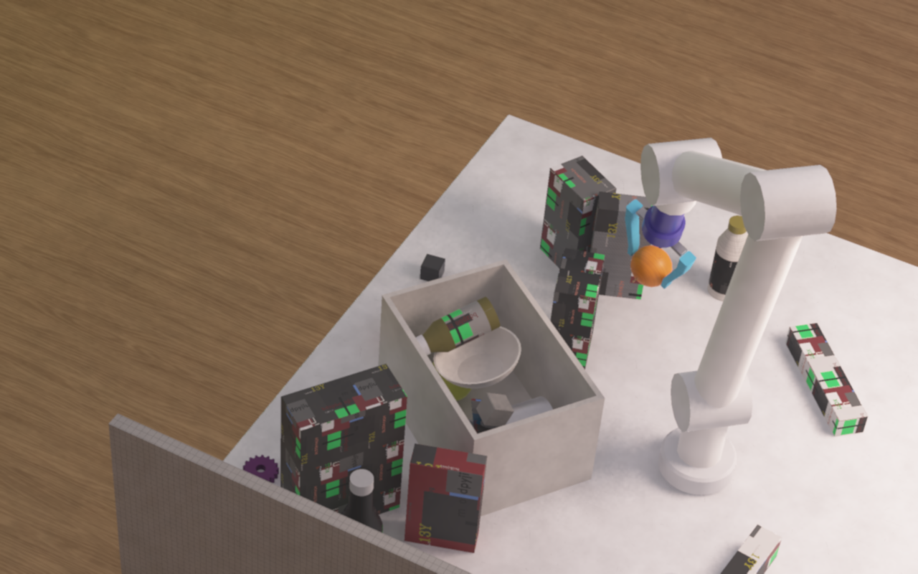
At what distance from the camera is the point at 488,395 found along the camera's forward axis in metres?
2.727

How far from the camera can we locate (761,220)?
2354 mm

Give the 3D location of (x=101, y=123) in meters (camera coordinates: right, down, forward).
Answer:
(-0.813, -0.371, 4.481)

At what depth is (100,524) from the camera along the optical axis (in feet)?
11.969

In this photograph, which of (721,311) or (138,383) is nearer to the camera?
(721,311)

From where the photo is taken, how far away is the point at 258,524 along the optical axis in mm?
2421

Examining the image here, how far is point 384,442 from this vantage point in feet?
8.669

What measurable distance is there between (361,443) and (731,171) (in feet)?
1.987

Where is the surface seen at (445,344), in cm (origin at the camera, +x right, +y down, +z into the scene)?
(-1.9, 8.1, 279.8)

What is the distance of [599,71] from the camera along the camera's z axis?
474.2 cm

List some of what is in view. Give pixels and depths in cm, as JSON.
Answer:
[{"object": "box", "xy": [445, 498], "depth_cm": 263.9}, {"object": "bowl", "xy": [480, 359], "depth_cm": 284.7}]

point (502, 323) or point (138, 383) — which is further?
point (138, 383)

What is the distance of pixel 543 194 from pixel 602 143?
1311 millimetres

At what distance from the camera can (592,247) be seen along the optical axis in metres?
3.028

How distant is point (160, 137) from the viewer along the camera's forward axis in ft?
14.631

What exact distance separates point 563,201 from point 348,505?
73.2 centimetres

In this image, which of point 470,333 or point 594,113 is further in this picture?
point 594,113

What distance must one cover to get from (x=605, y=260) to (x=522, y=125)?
43.5cm
